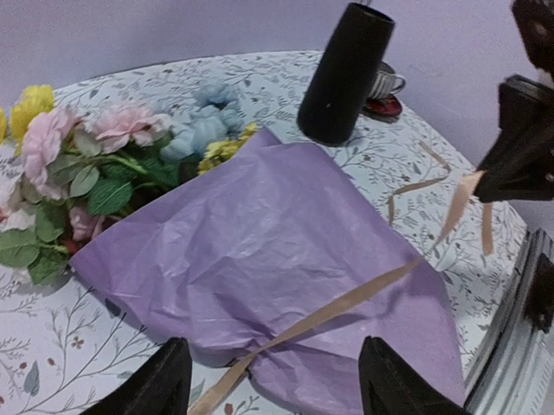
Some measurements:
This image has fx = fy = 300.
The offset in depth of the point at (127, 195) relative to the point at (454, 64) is -36 cm.
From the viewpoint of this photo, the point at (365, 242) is 25 cm away.
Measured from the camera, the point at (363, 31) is 32 cm away.
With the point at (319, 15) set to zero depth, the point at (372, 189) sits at -23 cm.
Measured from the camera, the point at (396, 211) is 40 cm away.
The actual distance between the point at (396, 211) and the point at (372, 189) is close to 5 cm.
